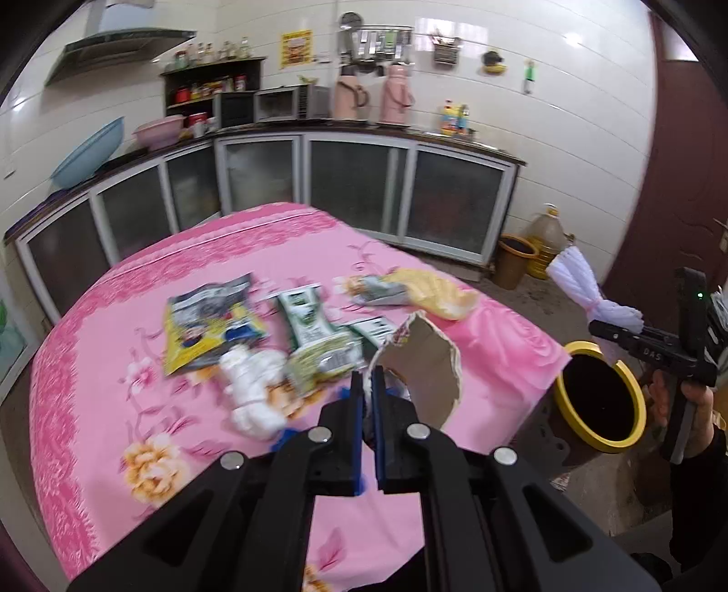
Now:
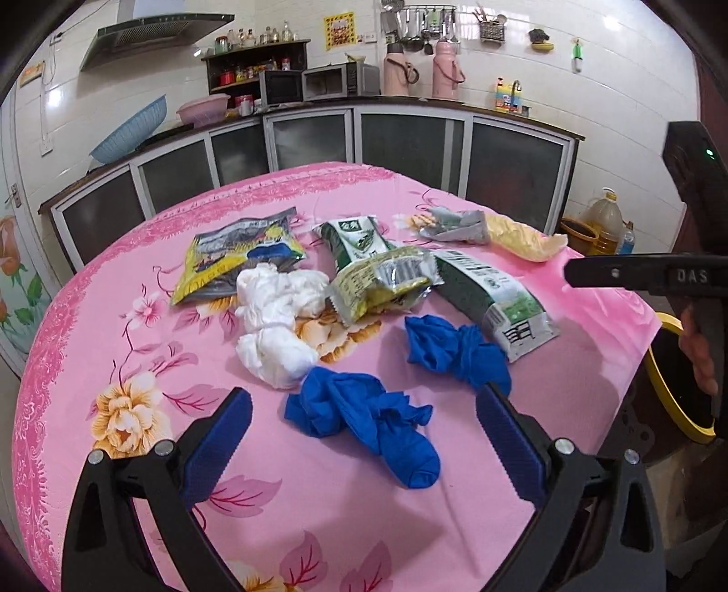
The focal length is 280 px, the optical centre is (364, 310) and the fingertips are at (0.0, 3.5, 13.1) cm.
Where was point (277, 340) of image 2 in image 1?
[259, 414]
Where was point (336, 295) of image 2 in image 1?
[292, 373]
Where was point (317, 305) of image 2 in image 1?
[280, 377]
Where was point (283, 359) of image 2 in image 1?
[264, 425]
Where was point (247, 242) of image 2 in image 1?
[218, 318]
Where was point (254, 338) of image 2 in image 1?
[243, 411]
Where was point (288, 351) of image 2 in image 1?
[267, 421]
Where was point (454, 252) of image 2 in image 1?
[380, 321]
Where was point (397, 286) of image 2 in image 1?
[333, 370]
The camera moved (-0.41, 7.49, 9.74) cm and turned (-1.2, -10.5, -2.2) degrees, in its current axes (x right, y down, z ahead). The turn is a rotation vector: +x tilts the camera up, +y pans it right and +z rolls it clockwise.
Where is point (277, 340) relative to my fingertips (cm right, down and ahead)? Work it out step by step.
Same point in image 1: (259, 414)
Lens distortion: too large to triangulate
Depth by eye ≈ 17.3 cm
Right of the camera ≈ -5.6 cm
Down from the camera ≈ 1.9 cm
Offset = (right, down, depth) - fingertips = (-5.6, 1.9, 17.3) - (0.0, 3.5, 13.1) = (-5.6, -1.6, 4.2) cm
If I closed now, would that point be between the fingertips? no
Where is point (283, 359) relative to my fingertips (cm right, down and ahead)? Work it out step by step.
Same point in image 1: (264, 425)
Lens distortion: too large to triangulate
Depth by eye ≈ 16.7 cm
Right of the camera ≈ -5.0 cm
Down from the camera ≈ 3.0 cm
Offset = (right, down, depth) - fingertips = (-5.0, 3.0, 16.7) - (0.0, 3.5, 13.1) = (-5.0, -0.5, 3.6) cm
If I closed now, would that point be between the fingertips? no
